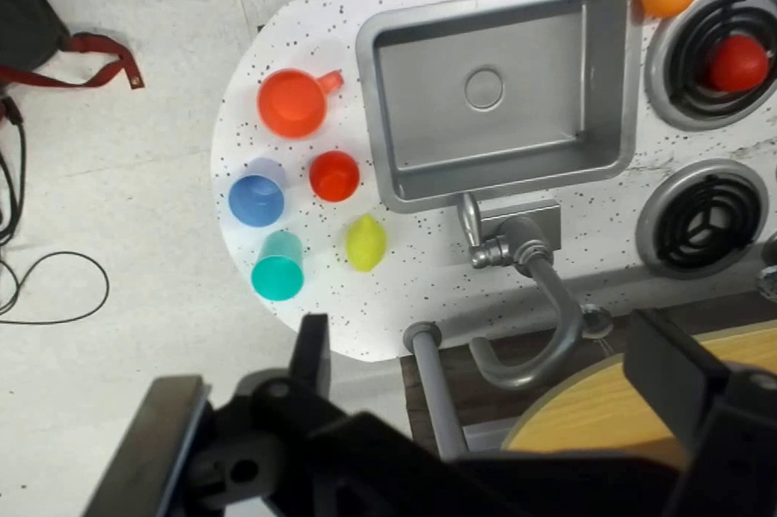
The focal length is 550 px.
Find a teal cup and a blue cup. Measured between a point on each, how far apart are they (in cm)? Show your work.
Teal cup: pixel (278, 267), depth ≈ 48.7 cm
Blue cup: pixel (255, 199), depth ≈ 45.9 cm
Offset across the image ≈ 5.9 cm
Depth offset = 48.7 − 45.9 = 2.8 cm
Distance = √(offset across the image² + depth offset²) = √(5.9² + 2.8²) = 6.5 cm
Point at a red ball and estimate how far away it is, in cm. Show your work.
Position in the image: (740, 60)
Opposite edges: (738, 35), (738, 91)
Span in pixels = 91 − 35 = 56 px
Actual span ≈ 4.6 cm
Depth = focal length × actual span ÷ span in pixels = 550 × 4.6 ÷ 56 = 45.2 cm
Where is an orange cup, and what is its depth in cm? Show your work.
Position in the image: (292, 96)
Opposite edges: (257, 102), (326, 104)
Span in pixels = √((326 − 257)² + (104 − 102)²) = 69 px
Actual span ≈ 5.7 cm
Depth = focal length × actual span ÷ span in pixels = 550 × 5.7 ÷ 69 = 45.4 cm
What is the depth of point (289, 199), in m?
0.53
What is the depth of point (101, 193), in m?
1.09
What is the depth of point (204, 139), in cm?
105.6
